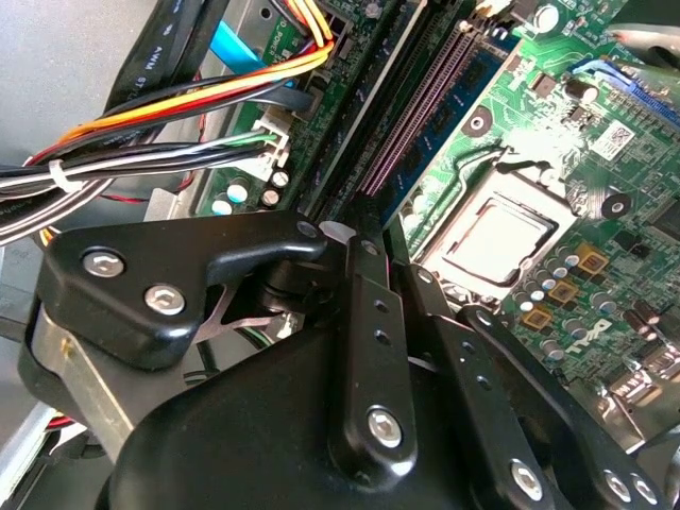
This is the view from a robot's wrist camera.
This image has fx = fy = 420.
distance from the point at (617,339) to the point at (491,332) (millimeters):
148
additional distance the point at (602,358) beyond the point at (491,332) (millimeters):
109
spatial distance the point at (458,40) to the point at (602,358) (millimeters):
187
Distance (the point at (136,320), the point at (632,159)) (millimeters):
186
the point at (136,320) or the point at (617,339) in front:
point at (136,320)
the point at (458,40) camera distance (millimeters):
137
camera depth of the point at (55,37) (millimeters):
157
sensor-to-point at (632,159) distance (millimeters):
166
